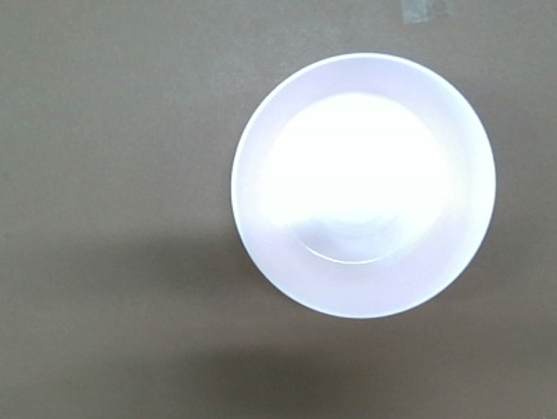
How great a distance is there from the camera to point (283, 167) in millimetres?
281

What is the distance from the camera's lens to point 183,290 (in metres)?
0.293

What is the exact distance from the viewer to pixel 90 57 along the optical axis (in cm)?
28.2

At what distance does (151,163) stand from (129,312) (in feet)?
0.270

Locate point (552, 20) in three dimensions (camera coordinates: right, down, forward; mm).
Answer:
(141, -97, 274)

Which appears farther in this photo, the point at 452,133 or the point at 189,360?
the point at 189,360

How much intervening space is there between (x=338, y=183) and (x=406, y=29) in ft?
0.280

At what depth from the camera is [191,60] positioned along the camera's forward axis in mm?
281

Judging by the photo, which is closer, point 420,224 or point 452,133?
point 452,133

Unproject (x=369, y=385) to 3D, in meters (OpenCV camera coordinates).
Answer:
(0.051, 0.099, 0.296)

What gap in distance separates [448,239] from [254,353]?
12.2 centimetres

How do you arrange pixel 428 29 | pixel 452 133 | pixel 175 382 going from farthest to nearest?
pixel 175 382, pixel 428 29, pixel 452 133

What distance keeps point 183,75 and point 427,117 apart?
4.92 inches

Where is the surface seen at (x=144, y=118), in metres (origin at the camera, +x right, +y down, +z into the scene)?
(-0.069, -0.046, 0.285)

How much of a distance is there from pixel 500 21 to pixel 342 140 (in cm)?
10.1

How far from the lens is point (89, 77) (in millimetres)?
283

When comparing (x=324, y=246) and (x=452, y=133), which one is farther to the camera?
(x=324, y=246)

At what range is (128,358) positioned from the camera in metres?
0.297

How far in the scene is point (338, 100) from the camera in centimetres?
27.6

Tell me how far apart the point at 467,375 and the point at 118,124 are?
234 millimetres

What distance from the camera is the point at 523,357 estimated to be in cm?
29.2

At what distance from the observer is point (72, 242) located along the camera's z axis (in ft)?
0.957

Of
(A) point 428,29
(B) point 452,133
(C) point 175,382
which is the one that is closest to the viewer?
(B) point 452,133
